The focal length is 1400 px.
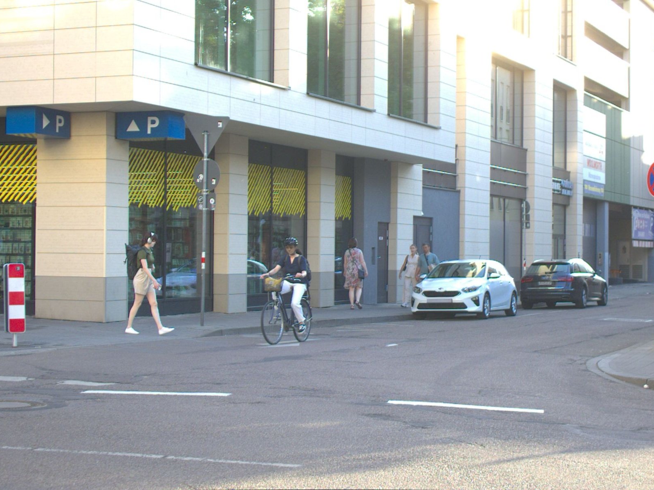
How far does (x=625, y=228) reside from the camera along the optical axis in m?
76.5

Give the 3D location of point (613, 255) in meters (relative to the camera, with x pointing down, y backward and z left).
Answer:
(0.45, -64.33, -13.12)

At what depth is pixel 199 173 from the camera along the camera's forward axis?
2885 centimetres

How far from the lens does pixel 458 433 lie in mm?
12149

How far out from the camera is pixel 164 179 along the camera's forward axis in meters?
27.5

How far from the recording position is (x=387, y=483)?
9277mm

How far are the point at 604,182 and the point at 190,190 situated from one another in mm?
35899

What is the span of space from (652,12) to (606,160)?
1296 cm

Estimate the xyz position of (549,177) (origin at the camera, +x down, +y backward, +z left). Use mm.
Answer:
(-2476, -52018, -8278)

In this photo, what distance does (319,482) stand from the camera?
366 inches

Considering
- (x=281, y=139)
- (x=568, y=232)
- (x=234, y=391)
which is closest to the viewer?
(x=234, y=391)

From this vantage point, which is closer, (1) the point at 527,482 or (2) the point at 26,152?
(1) the point at 527,482

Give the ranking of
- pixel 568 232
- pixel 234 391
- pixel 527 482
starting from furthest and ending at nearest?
pixel 568 232 > pixel 234 391 > pixel 527 482

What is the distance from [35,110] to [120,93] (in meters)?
1.78

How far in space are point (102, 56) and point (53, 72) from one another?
1030 mm

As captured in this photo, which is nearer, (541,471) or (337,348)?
(541,471)

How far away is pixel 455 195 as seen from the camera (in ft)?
140

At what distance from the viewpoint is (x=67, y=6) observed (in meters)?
24.2

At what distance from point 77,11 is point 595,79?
37869 mm

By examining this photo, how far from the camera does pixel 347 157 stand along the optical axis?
3406cm

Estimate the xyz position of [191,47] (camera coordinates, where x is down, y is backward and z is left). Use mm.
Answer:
(-3493, -24872, 2411)

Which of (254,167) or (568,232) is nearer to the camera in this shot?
(254,167)

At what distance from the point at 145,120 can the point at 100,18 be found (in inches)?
87.5
